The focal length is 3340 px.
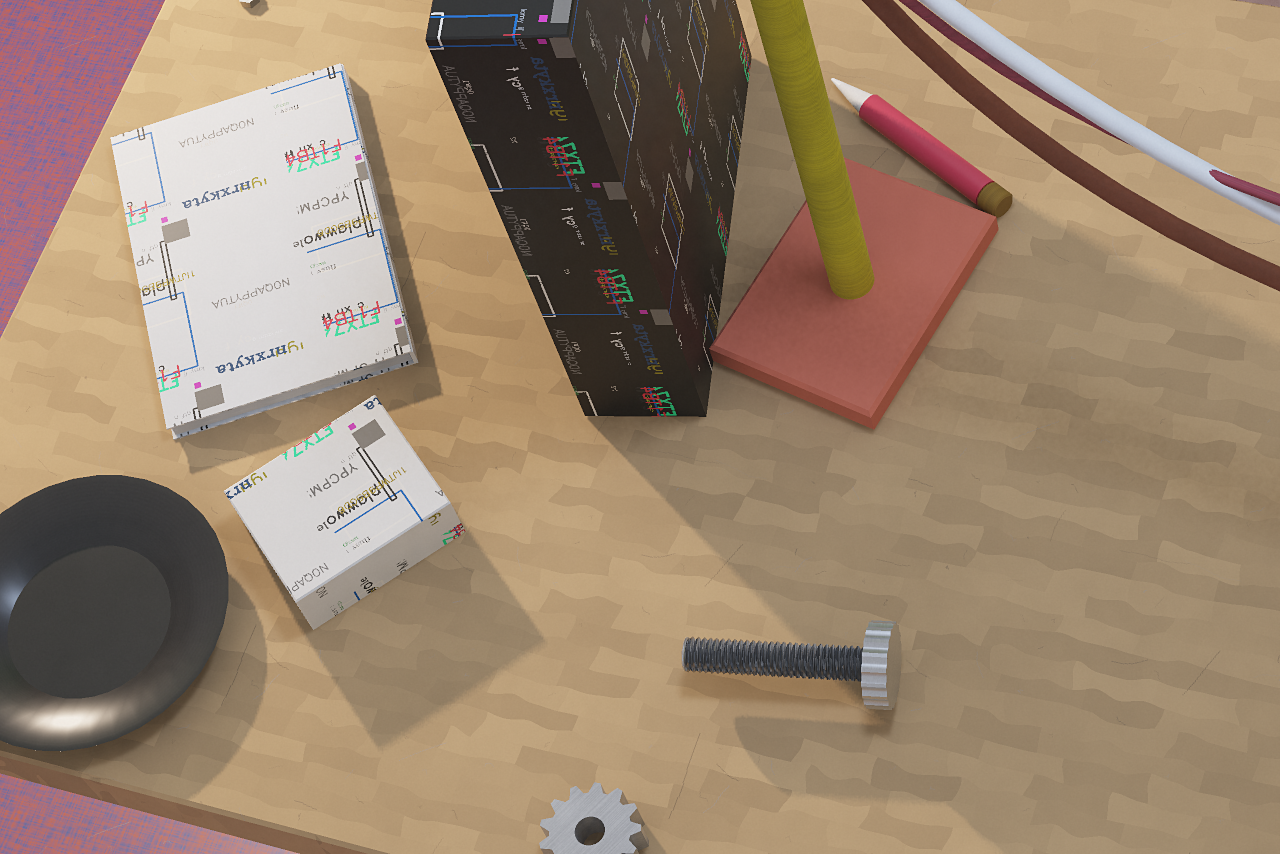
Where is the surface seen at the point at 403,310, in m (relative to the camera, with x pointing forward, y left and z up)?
(1.605, 0.114, 0.056)

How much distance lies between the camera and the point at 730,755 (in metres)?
1.464

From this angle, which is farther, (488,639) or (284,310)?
(284,310)

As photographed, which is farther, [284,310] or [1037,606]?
[284,310]

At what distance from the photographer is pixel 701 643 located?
146.7 centimetres

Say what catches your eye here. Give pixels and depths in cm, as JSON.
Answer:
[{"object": "box", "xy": [609, 176], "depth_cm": 138.2}, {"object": "book", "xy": [261, 252], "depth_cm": 163.6}]

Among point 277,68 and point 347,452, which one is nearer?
point 347,452

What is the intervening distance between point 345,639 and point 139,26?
4.313ft

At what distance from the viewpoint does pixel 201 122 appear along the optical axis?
168.4 centimetres

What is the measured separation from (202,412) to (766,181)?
0.292 m

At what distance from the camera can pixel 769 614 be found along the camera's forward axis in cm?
149.5

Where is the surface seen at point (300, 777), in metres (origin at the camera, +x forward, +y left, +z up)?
(1.501, 0.152, -0.157)

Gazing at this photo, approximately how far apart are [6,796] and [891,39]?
41.98 inches

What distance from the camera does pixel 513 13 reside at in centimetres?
130.9

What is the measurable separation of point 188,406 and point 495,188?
268mm

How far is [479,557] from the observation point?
1.539 metres

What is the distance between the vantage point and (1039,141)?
53.05 inches

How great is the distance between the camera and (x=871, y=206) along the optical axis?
157.4 cm
